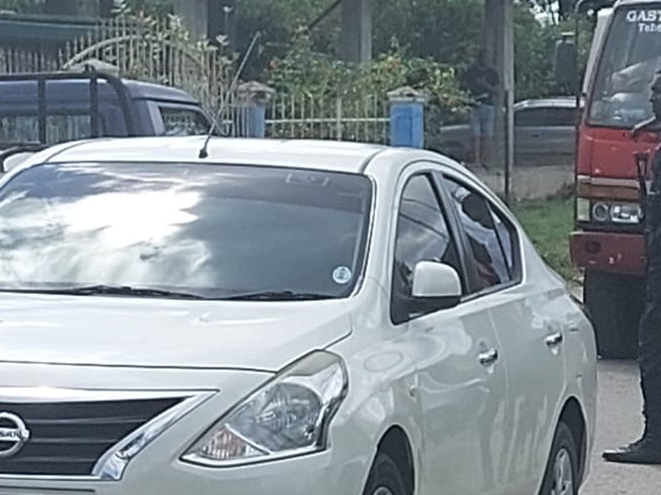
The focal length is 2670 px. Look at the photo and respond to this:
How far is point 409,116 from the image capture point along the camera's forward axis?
2975 cm

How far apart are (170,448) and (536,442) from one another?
248 centimetres

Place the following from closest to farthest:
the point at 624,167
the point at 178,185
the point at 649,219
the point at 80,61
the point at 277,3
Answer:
the point at 178,185
the point at 649,219
the point at 624,167
the point at 80,61
the point at 277,3

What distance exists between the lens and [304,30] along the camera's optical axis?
35.8 metres

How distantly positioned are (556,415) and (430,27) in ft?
130

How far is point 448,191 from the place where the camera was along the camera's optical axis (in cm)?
971

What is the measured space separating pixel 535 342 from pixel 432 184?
2.38 feet

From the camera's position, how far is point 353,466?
7.85m

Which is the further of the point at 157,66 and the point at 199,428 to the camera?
the point at 157,66

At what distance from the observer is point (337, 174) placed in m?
9.12

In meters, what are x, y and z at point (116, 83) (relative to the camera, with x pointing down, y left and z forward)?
(-1.04, 1.35, 17.06)

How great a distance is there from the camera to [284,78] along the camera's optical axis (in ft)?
107

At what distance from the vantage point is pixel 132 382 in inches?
301

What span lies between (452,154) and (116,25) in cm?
738

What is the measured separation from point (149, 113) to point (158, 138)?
25.4ft

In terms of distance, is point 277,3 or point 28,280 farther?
point 277,3

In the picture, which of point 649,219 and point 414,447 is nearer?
point 414,447

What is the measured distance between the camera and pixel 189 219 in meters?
8.90

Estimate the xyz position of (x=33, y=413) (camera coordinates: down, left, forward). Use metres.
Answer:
(0.47, 0.83, 7.56)

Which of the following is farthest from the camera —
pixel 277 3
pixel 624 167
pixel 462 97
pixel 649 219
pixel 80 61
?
pixel 277 3

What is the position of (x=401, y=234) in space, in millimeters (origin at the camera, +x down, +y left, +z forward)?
(-44, -238, 8990)

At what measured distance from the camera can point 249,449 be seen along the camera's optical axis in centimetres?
766

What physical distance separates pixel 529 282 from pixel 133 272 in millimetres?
2023
